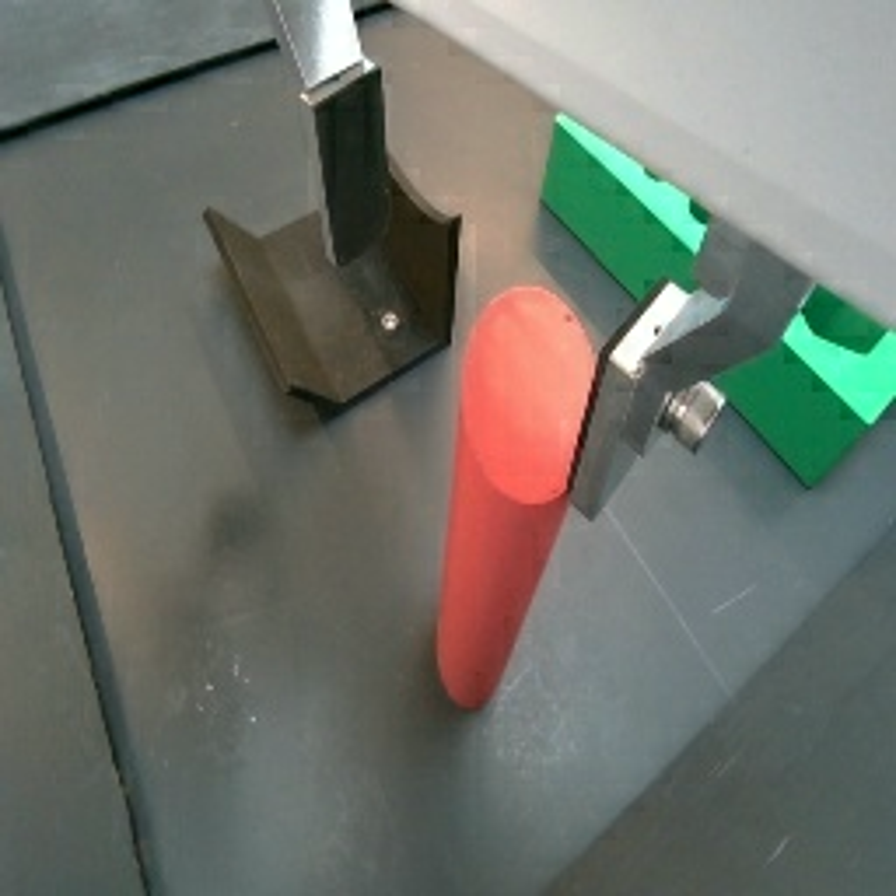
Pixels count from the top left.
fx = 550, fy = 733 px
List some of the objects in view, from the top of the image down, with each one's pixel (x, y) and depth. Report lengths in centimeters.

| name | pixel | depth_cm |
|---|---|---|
| black metal bracket | [330, 337] | 33.2 |
| red cylinder | [530, 365] | 14.3 |
| green block | [831, 372] | 28.1 |

